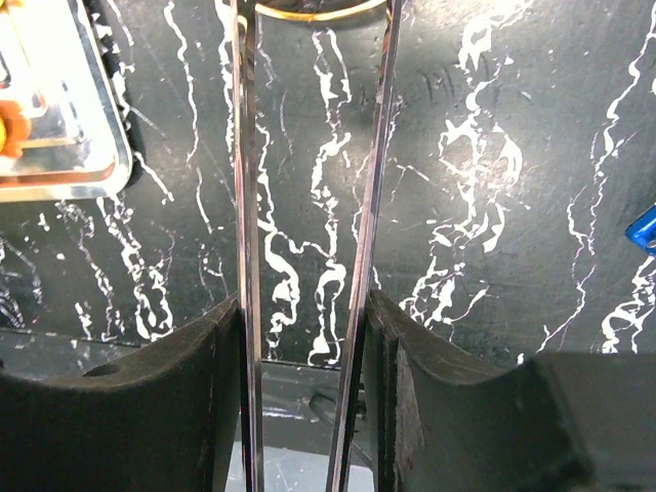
[request] how far away is the spot at pixel <424, 283> from the camera in this shot
Measure in meters.
[reply] 0.309 meters.
[request] Check: the spot at pixel <202, 464> nearer than 0.055 meters to camera? (Y/N)
[reply] N.
[request] the spot at pixel <310, 309> vs the spot at pixel <315, 78>, which is further away
[reply] The spot at pixel <310, 309>.
[request] Find which of the spot at pixel <325, 447> and the spot at pixel <106, 178> lies farther from the camera.
[reply] The spot at pixel <325, 447>.
[request] For this image, determine the depth of the spot at pixel <551, 273>. Measure in meters.
[reply] 0.286 meters.
